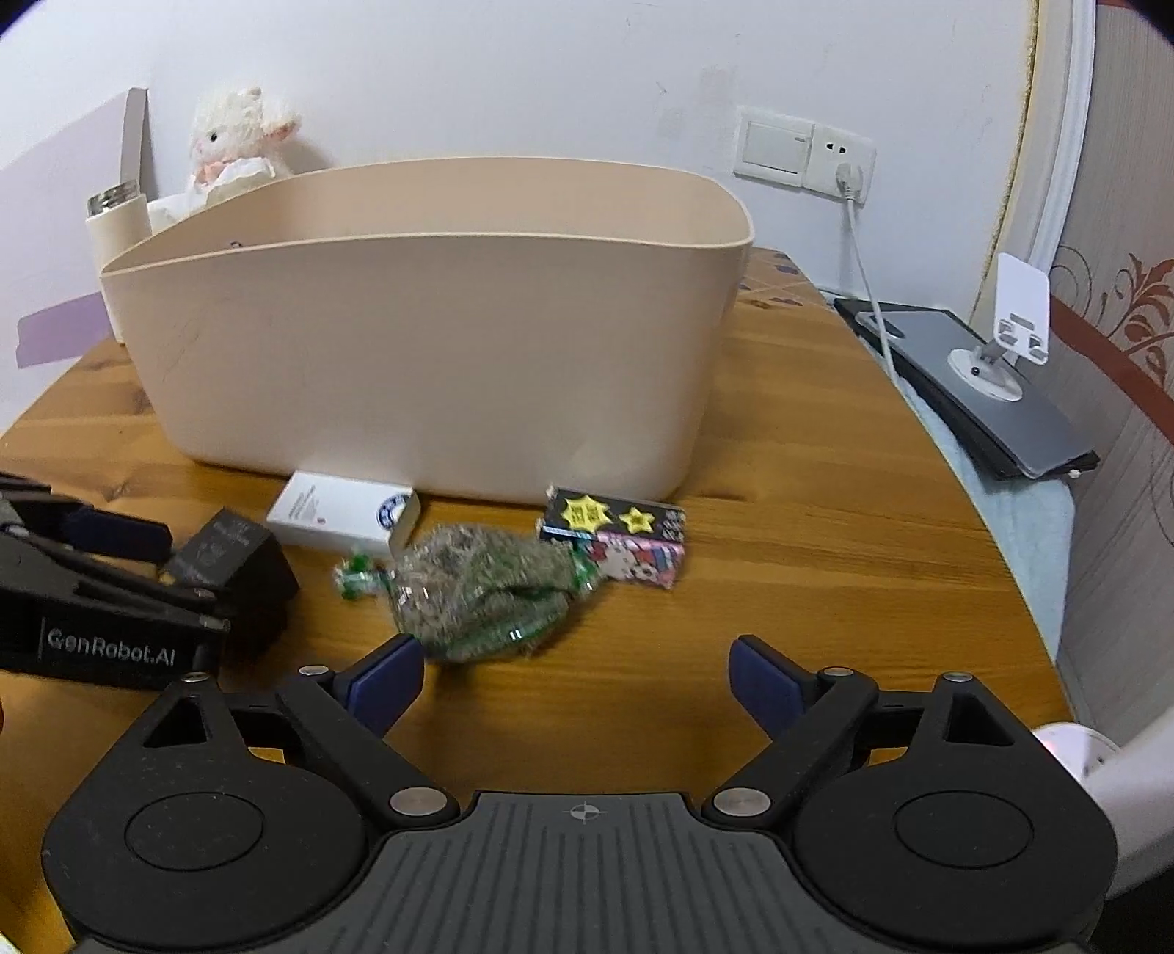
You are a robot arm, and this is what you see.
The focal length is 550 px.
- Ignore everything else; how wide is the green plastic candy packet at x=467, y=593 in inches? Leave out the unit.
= 1.7
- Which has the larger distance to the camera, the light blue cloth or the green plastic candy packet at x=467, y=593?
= light blue cloth
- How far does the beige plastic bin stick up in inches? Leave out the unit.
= 4.7
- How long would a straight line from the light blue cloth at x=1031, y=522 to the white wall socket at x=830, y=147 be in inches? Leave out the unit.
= 18.7
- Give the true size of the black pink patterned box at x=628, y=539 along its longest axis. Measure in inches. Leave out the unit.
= 2.1
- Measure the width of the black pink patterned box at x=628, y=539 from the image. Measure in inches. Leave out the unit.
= 1.1
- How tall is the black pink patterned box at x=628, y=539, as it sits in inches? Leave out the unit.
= 0.9
